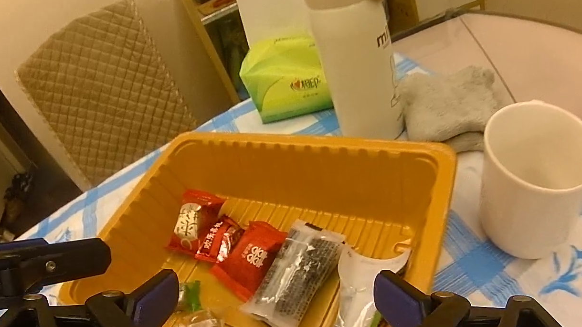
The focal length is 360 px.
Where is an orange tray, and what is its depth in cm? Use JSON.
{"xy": [385, 194], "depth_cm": 26.4}
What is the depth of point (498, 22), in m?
0.44
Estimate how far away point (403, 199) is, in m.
0.26
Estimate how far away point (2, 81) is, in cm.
96.7
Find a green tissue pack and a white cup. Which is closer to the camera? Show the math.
Green tissue pack: pixel (281, 71), depth ≈ 38.8 cm
White cup: pixel (541, 153), depth ≈ 20.7 cm
Comparison: 20.7 < 38.8
Closer to the camera: white cup
